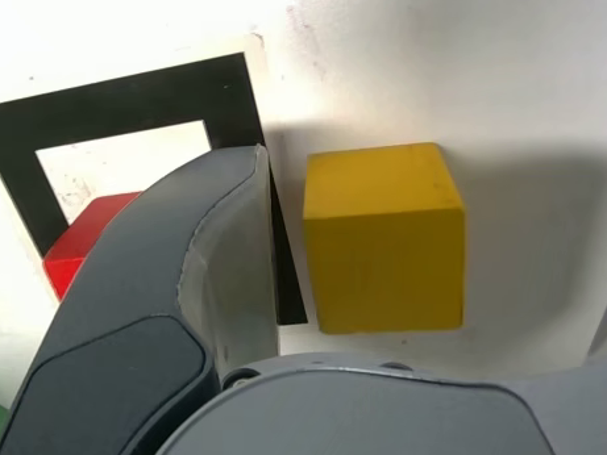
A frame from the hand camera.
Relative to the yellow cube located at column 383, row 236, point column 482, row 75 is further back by 2.2 centimeters.
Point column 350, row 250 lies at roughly 13.1 centimeters from the camera.
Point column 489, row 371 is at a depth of 21.3 centimeters.
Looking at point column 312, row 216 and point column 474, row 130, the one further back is point column 474, row 130.
